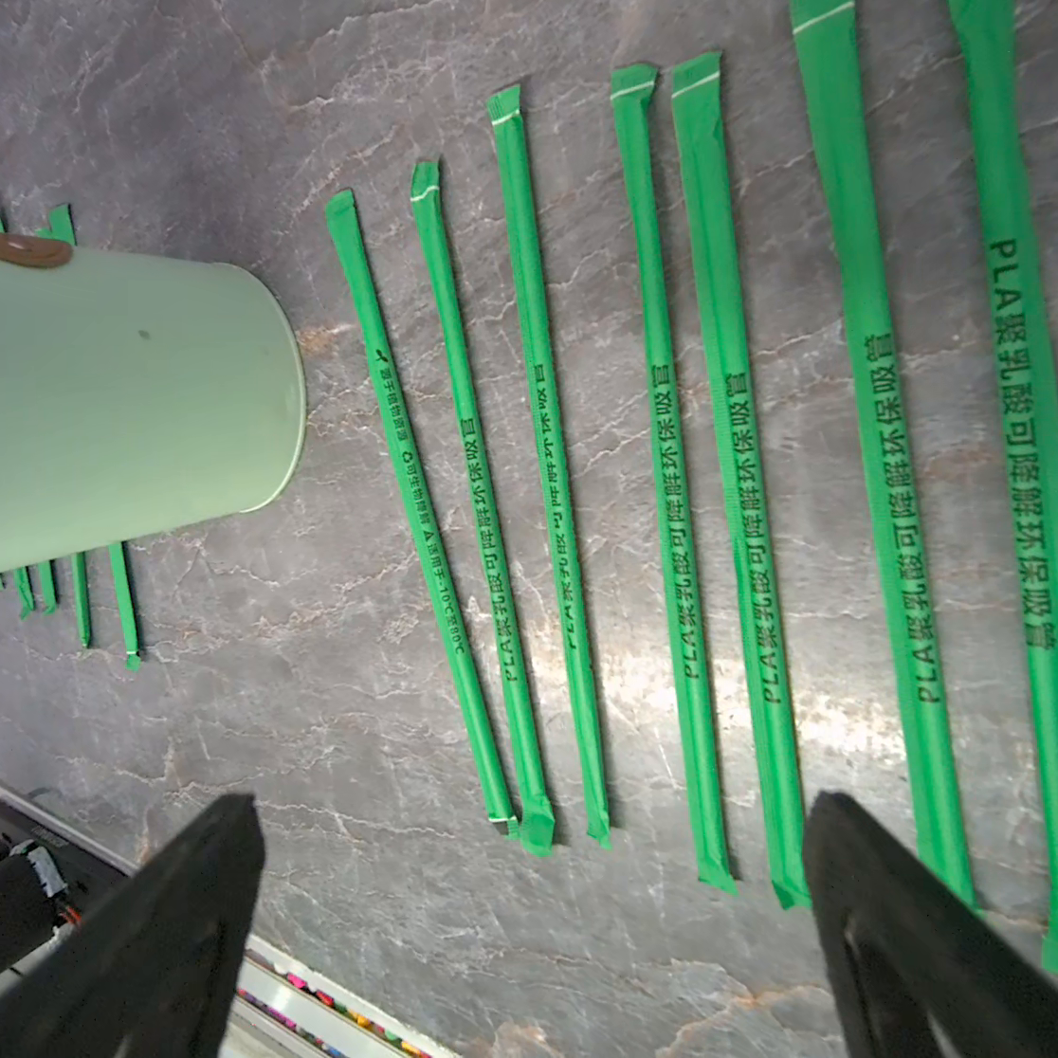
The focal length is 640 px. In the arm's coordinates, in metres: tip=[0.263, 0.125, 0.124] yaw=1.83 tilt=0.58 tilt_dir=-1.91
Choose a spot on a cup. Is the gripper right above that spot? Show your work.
Cup: at (5, 392)
Spot straight below the gripper: (709, 598)
Offset right in the image ~ -0.176 m
Offset up in the image ~ 0.057 m
Image right, in the arm's axes = (cos(yaw), sin(yaw)) = (cos(1.83), sin(1.83)) = (-0.256, 0.967)
Image up, in the arm's axes = (-sin(yaw), cos(yaw)) = (-0.967, -0.256)
Move = offset right * image right + offset up * image up = -0.176 * (-0.256, 0.967) + 0.057 * (-0.967, -0.256) = (-0.010, -0.185) m
Goal = tip + move = (0.263, 0.125) + (-0.010, -0.185) = (0.253, -0.060) m
Distance to move = sqrt((-0.010)**2 + (-0.185)**2) = 0.185 m
Lined up (within 0.02 m)? 0.185 >= 0.02, so no
